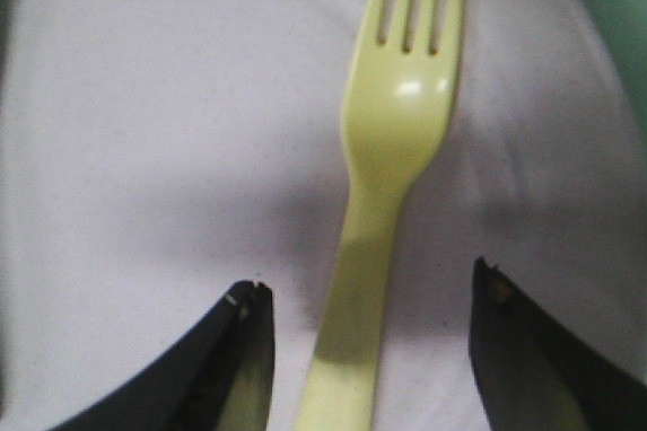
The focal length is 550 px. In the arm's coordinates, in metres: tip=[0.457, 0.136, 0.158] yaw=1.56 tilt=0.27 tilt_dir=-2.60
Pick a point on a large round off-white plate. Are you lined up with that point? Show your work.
Large round off-white plate: pixel (178, 43)
Going straight down, the gripper lands at: (382, 286)
Error right in the image: about -0.050 m
Error up in the image: about 0.060 m
Image right, in the arm's axes = (cos(yaw), sin(yaw)) = (cos(1.56), sin(1.56)) = (0.011, 1.000)
Image up, in the arm's axes = (-sin(yaw), cos(yaw)) = (-1.000, 0.011)
Move = error right * image right + error up * image up = -0.050 * (0.011, 1.000) + 0.060 * (-1.000, 0.011) = (-0.061, -0.049) m
New position = tip + move = (0.457, 0.136) + (-0.061, -0.049) = (0.396, 0.087) m
Length of the move = sqrt((-0.061)^2 + (-0.049)^2) = 0.078 m
Lined up (within 0.02 m)? 0.078 >= 0.02, so no
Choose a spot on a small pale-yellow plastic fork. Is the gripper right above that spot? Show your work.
Small pale-yellow plastic fork: pixel (402, 82)
Going straight down, the gripper lands at: (382, 286)
Error right in the image: about 0.006 m
Error up in the image: about 0.049 m
Image right, in the arm's axes = (cos(yaw), sin(yaw)) = (cos(1.56), sin(1.56)) = (0.011, 1.000)
Image up, in the arm's axes = (-sin(yaw), cos(yaw)) = (-1.000, 0.011)
Move = error right * image right + error up * image up = 0.006 * (0.011, 1.000) + 0.049 * (-1.000, 0.011) = (-0.049, 0.007) m
New position = tip + move = (0.457, 0.136) + (-0.049, 0.007) = (0.408, 0.143) m
Length of the move = sqrt((-0.049)^2 + 0.007^2) = 0.049 m
Lined up (within 0.02 m)? 0.049 >= 0.02, so no
